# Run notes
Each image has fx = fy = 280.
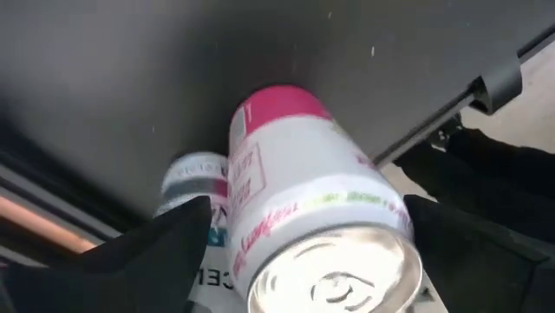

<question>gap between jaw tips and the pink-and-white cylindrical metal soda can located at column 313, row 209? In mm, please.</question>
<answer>31 mm</answer>
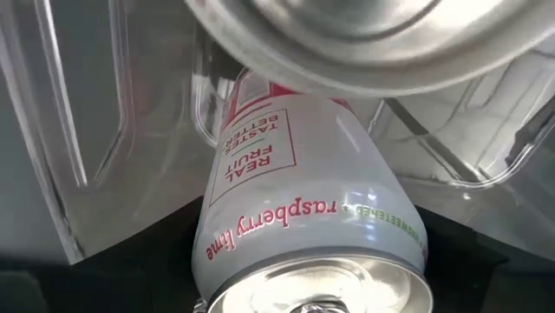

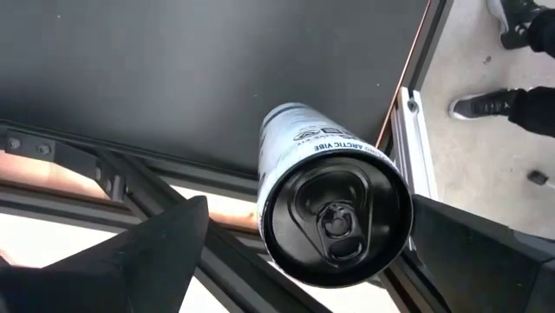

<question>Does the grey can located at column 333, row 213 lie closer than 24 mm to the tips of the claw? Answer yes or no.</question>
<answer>yes</answer>
